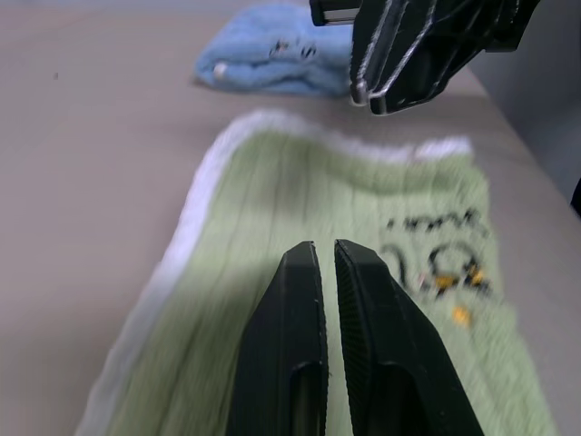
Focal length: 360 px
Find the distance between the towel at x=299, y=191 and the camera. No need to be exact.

Around 161 mm.

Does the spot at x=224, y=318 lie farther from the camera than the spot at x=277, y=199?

Nope.

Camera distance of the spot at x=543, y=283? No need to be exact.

Around 169 mm.

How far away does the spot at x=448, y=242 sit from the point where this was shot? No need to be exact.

Around 157 mm.

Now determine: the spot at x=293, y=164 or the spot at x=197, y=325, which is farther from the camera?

The spot at x=293, y=164.

